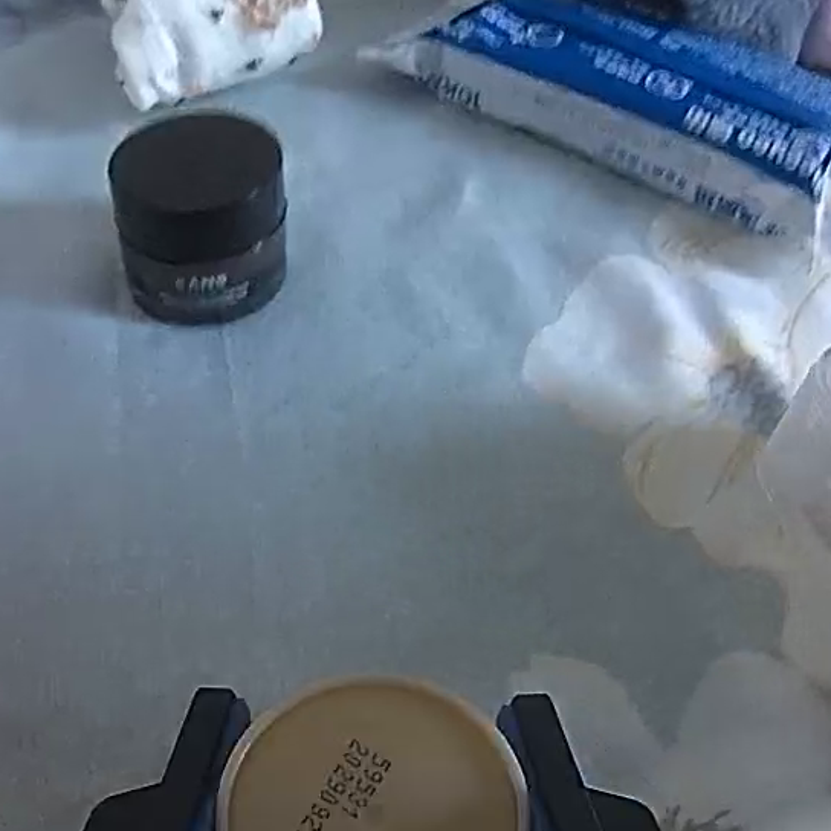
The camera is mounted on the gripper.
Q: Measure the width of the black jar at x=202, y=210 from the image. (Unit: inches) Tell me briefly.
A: About 1.4 inches.
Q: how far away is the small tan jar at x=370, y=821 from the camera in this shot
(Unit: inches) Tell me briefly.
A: I'd estimate 3.8 inches.
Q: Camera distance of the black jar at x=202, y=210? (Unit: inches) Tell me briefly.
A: Somewhere near 6.8 inches.
